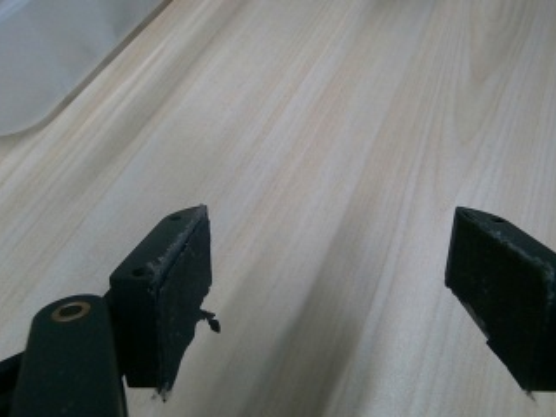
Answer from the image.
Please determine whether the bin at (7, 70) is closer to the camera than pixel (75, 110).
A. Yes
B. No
A.
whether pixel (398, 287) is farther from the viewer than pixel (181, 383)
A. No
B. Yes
B.
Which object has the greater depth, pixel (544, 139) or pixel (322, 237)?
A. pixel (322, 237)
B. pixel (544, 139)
B.
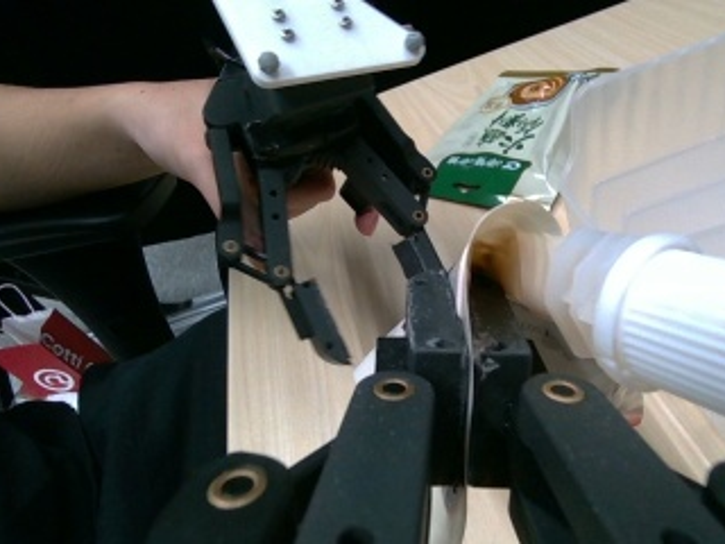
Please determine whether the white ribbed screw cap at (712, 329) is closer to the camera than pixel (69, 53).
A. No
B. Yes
B.
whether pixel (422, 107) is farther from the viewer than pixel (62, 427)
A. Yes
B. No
A.
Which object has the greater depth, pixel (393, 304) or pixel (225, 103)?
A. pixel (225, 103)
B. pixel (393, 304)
B.
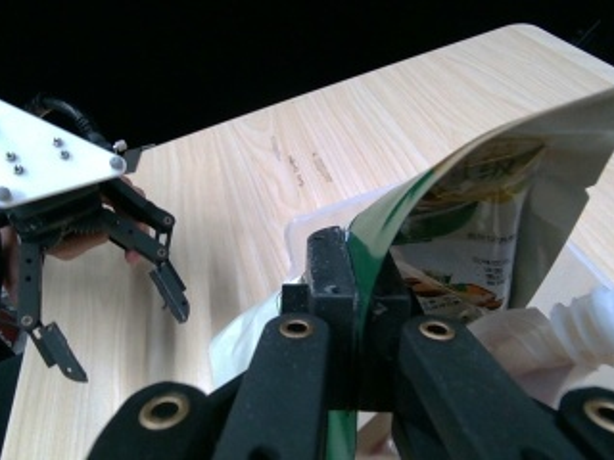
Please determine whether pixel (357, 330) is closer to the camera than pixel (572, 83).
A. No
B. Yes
B.
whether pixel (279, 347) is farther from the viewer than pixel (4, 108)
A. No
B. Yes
A.
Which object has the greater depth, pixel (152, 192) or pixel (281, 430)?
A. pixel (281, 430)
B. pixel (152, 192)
B.
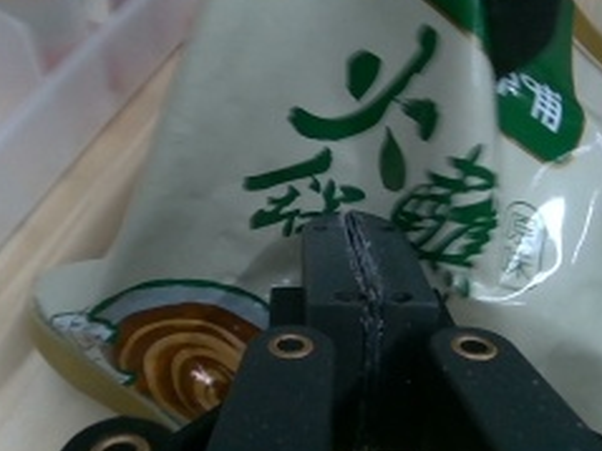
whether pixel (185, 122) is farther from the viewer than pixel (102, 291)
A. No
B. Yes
A.
